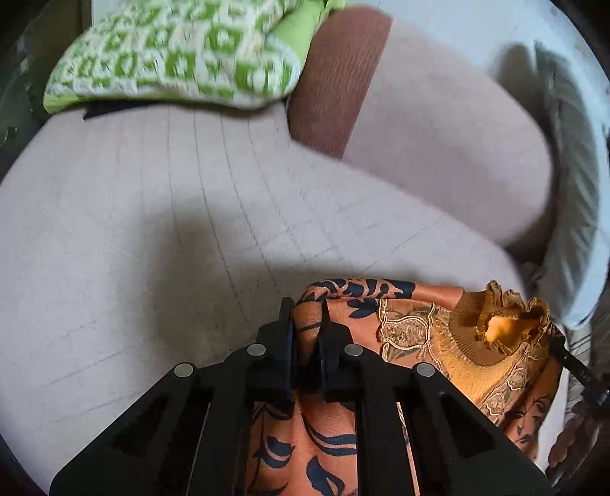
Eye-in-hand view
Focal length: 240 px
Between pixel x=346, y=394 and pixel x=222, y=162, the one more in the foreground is pixel x=346, y=394.
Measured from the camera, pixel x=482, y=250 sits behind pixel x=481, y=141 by 6 centimeters.
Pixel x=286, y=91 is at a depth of 23 centimeters.
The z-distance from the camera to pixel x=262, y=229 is 22 centimeters.
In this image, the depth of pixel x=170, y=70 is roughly 17 centimeters.
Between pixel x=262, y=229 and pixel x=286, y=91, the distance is 17 centimeters.
